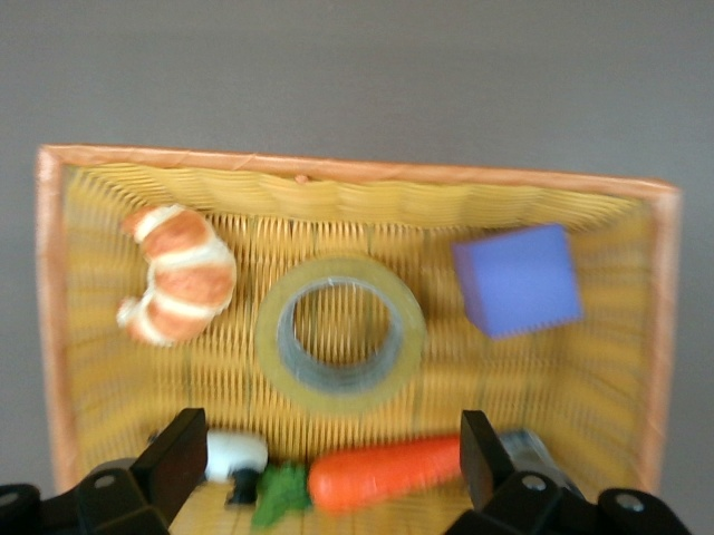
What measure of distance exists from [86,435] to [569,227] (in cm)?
37.1

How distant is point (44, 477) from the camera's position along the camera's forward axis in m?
0.354

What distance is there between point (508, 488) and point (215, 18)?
0.348 m

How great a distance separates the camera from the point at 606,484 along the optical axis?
307 mm

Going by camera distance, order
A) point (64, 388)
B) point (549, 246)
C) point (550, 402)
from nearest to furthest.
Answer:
point (549, 246)
point (64, 388)
point (550, 402)

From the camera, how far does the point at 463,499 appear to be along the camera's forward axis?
34.5 centimetres

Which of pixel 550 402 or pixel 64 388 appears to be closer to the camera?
pixel 64 388

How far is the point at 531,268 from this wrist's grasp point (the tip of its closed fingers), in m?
0.166

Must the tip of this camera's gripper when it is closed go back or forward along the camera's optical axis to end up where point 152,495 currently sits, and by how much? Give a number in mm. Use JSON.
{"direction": "back", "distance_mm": 50}

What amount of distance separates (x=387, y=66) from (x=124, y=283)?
0.252m

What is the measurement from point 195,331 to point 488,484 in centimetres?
23.9

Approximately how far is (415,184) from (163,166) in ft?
0.519

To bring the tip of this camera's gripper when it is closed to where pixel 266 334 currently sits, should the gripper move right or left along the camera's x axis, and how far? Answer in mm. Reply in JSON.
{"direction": "left", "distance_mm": 52}

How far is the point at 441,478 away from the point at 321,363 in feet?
0.415

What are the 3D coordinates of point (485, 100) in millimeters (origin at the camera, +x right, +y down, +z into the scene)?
(93, -128, 321)

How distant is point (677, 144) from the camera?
1.066 feet

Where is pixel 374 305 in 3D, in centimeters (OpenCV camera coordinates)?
(1.1, 2.6, 33.7)

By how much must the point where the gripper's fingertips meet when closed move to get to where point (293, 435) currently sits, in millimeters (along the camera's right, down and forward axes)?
(-43, 69, 184)

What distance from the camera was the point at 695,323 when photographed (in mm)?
342

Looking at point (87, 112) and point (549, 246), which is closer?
point (549, 246)

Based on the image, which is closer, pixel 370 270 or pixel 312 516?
pixel 370 270

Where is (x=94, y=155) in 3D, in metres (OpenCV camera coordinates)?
(-0.166, -0.073, 0.267)

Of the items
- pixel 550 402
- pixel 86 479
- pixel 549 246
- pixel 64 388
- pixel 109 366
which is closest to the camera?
pixel 86 479

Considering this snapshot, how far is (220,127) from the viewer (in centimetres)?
32.2

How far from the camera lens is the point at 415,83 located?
31.9 centimetres

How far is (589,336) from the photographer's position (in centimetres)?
31.8

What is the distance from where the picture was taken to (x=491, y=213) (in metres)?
0.299
